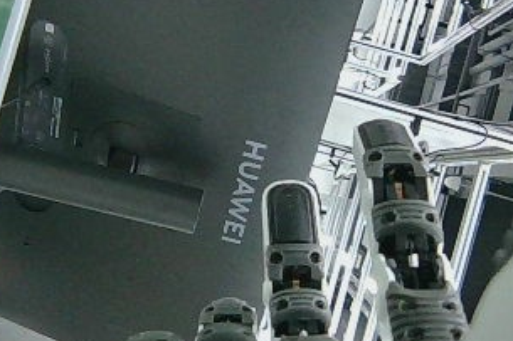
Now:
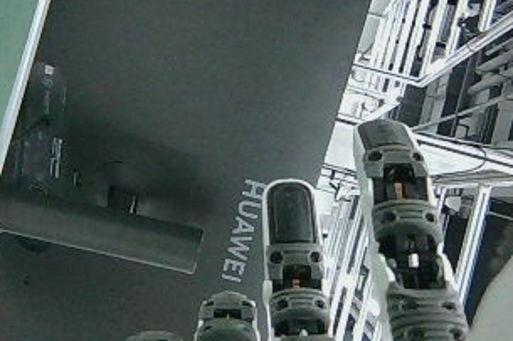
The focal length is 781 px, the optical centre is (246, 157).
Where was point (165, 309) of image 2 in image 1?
[166, 274]
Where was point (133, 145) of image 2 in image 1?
[134, 105]
